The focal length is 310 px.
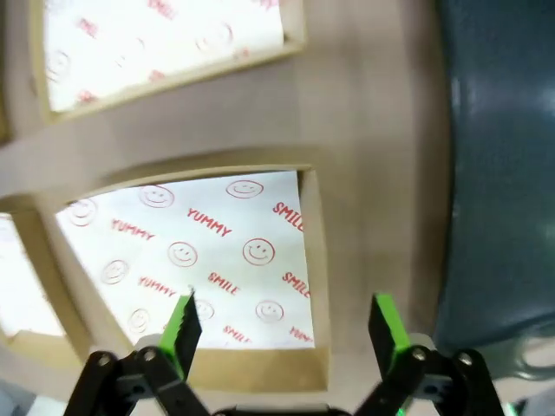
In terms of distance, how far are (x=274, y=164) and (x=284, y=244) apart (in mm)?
46

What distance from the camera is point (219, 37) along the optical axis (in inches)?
5.09

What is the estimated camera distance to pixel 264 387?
0.184m

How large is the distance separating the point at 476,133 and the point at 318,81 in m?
0.084

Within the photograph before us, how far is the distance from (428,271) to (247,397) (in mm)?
179

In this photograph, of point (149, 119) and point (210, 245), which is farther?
point (210, 245)

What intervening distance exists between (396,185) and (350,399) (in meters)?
0.185

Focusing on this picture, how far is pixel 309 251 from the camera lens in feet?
0.567

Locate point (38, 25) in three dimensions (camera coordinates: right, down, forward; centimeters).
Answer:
(-12.8, -10.1, 10.9)

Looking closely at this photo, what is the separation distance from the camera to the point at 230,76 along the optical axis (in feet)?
0.458

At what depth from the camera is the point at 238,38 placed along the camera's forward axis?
0.423 ft

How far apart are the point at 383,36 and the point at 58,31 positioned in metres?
0.169

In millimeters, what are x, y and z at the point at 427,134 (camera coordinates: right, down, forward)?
(75, -40, 142)

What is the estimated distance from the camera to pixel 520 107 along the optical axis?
4.88 inches

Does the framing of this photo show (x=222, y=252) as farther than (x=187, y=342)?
Yes

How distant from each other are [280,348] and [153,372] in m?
0.132

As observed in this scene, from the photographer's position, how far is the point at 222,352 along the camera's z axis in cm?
21.0

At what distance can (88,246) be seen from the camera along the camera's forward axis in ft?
0.479

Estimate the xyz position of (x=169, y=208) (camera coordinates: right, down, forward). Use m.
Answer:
(-0.056, -0.003, 0.156)

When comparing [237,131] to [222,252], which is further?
[222,252]

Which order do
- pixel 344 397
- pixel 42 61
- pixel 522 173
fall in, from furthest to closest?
pixel 344 397, pixel 522 173, pixel 42 61

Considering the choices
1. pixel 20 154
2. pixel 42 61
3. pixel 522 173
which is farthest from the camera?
pixel 20 154

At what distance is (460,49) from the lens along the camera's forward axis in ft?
0.387
